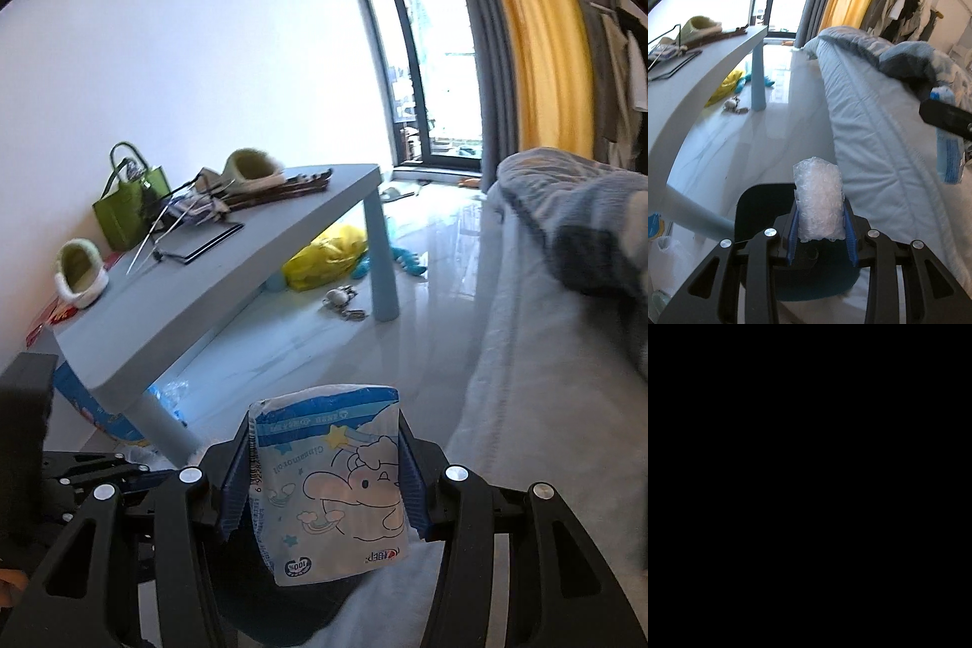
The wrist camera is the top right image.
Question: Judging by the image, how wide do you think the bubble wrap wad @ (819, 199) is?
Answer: 3.5 centimeters

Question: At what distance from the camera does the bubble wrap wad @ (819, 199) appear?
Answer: 10.3 centimeters

